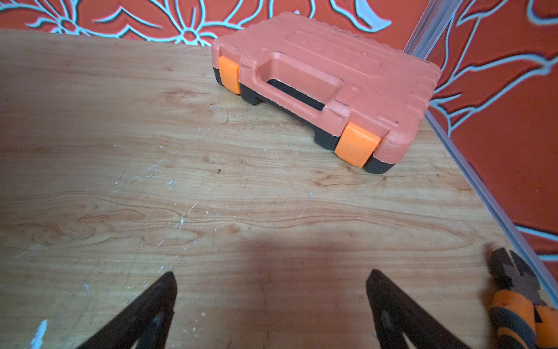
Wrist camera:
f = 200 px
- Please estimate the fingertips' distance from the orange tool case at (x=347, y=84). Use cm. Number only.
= 21.2
